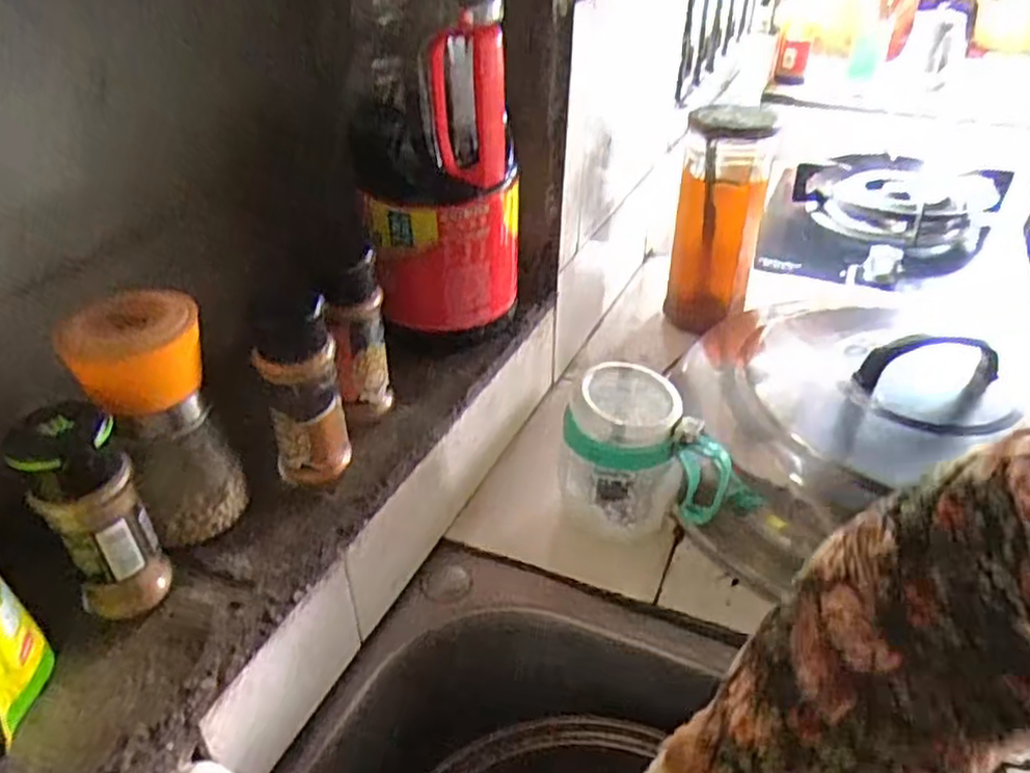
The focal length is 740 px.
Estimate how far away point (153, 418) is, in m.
0.358
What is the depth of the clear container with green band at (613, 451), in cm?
51.1
